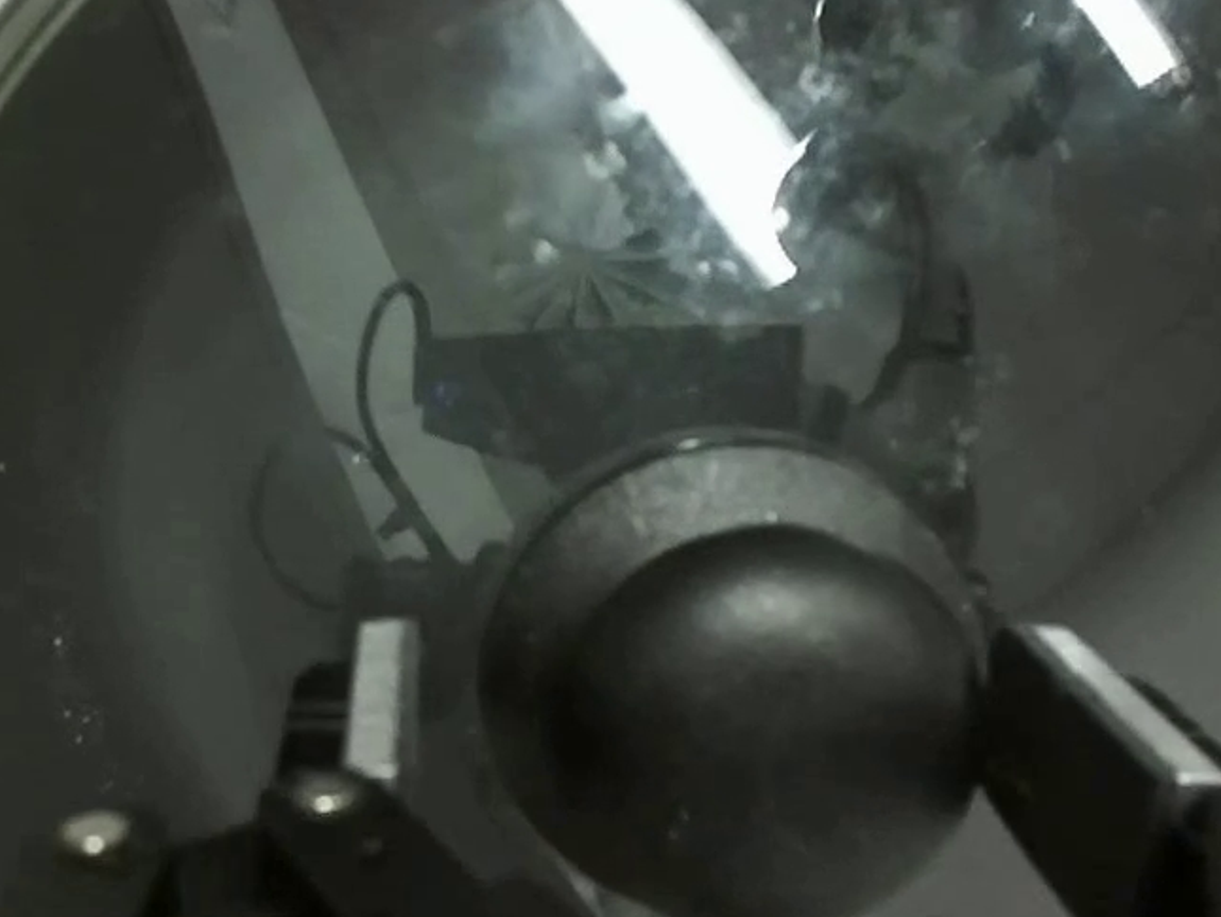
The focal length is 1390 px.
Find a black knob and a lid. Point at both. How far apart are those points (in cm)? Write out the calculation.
Black knob: pixel (732, 634), depth ≈ 14.8 cm
Lid: pixel (1010, 174), depth ≈ 17.5 cm
Offset in the image plane ≈ 6.9 cm
Depth offset = 17.5 − 14.8 = 2.7 cm
Distance = √(offset in the image plane² + depth offset²) = √(6.9² + 2.7²) = 7.4 cm
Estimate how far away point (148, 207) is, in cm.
18.9
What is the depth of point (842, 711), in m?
0.15
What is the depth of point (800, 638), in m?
0.15
